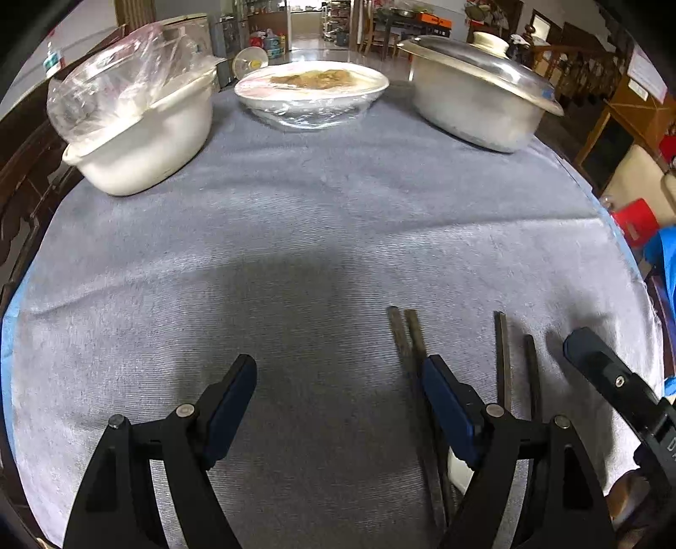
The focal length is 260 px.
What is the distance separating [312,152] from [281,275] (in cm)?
13.3

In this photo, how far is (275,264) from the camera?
156 mm

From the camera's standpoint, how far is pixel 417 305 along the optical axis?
147mm

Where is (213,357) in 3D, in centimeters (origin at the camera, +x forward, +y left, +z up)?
(12.8, 6.8, -3.7)

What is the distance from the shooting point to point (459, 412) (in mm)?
74

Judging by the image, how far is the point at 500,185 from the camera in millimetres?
211

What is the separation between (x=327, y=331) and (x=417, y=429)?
0.235 ft

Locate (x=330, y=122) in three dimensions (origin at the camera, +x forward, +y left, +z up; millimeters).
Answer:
(236, 8, 180)

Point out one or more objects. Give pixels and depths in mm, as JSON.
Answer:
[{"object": "white pot", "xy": [148, 144], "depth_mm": 151}, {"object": "white spoon", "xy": [459, 473], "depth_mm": 100}, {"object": "wrapped dish", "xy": [313, 97], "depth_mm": 212}, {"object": "lidded metal pot", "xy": [478, 106], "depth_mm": 194}, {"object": "grey cloth", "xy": [321, 237], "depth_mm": 167}]

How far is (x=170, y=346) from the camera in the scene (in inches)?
5.06

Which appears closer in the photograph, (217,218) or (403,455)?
(403,455)

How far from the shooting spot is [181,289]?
14.6 cm

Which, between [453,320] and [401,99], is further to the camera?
[401,99]

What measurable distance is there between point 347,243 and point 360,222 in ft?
0.067

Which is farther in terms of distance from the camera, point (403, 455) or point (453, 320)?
point (453, 320)

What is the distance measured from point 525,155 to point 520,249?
0.692 feet

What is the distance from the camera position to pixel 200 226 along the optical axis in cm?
16.9

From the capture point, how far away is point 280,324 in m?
0.139
